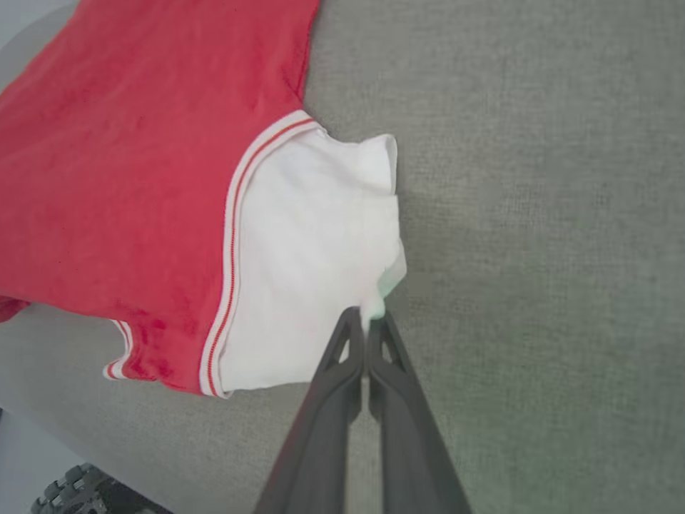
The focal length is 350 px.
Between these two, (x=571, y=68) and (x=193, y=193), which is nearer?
(x=571, y=68)

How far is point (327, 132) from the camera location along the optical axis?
20.0cm

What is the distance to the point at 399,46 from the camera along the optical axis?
202 mm

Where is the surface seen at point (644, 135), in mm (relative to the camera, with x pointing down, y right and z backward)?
(-54, 135, -147)

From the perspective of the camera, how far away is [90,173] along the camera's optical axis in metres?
0.264

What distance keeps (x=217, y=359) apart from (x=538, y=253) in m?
0.165

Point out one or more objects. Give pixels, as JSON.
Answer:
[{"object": "dark wheel", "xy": [85, 488]}]

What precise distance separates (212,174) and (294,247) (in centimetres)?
8.3

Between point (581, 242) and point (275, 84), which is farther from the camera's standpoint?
point (275, 84)

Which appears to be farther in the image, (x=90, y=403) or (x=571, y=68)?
(x=90, y=403)

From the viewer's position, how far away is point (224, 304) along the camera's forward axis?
0.197 m

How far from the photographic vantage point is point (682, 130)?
14.2 centimetres

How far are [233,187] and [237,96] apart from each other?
66 mm

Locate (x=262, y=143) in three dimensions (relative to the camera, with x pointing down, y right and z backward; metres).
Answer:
(-0.064, -0.045, -0.203)

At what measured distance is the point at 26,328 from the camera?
311 millimetres

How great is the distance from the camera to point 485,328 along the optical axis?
15.7 cm

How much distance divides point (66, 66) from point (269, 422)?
1.110 ft

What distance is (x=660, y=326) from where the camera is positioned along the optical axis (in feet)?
0.434
